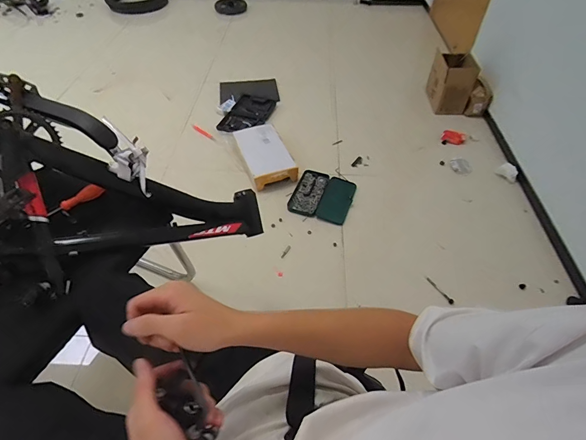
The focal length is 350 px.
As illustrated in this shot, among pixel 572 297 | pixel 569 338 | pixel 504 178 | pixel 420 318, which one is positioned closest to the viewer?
pixel 569 338

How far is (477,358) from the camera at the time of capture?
1.003 feet

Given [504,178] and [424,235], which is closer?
[424,235]

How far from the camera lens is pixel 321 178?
1.54m

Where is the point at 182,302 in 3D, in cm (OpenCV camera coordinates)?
(-11.4, 8.5, 36.4)

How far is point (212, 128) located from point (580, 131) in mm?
1434

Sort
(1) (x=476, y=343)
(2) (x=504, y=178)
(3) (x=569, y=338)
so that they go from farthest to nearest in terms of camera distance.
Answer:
(2) (x=504, y=178)
(1) (x=476, y=343)
(3) (x=569, y=338)

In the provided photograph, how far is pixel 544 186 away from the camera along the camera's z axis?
1278mm

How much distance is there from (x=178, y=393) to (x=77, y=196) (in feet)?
2.09

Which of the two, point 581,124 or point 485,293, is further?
point 485,293

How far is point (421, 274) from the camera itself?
126.3 centimetres

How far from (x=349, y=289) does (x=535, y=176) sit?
2.593 feet

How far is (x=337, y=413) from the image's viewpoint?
1.189 feet

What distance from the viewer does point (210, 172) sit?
162.8cm

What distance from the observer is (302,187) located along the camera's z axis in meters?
1.52

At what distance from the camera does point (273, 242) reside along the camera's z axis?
1.33 metres

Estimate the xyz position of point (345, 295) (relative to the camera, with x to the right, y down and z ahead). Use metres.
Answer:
(0.180, 0.261, 1.225)

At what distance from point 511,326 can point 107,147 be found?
0.80m

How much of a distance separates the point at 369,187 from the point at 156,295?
1.25 meters

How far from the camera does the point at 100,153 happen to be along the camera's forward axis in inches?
30.68

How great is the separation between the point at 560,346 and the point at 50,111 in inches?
36.67

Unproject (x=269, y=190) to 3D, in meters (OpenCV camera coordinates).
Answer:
(-0.097, -0.124, 1.484)

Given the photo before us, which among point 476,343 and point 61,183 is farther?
point 61,183
